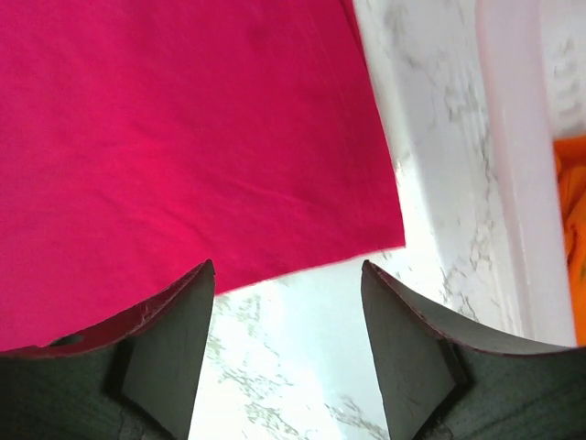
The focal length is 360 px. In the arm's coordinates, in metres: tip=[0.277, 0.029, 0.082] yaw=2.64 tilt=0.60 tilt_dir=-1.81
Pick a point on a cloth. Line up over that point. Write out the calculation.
Cloth: pixel (178, 135)
Where the gripper would land: (308, 221)
Gap right in the image: about -0.078 m
Gap up in the image: about 0.052 m
Image right, in the arm's axes = (cos(yaw), sin(yaw)) = (cos(2.64), sin(2.64)) = (-0.877, 0.481)
Image up, in the arm's axes = (-sin(yaw), cos(yaw)) = (-0.481, -0.877)
Move = gap right * image right + gap up * image up = -0.078 * (-0.877, 0.481) + 0.052 * (-0.481, -0.877) = (0.043, -0.083) m
Target = tip + move = (0.277, 0.029) + (0.043, -0.083) = (0.320, -0.054) m
Distance to move = sqrt(0.043^2 + (-0.083)^2) = 0.093 m
Lined up before the move (within 0.02 m)? 0.093 >= 0.02, so no
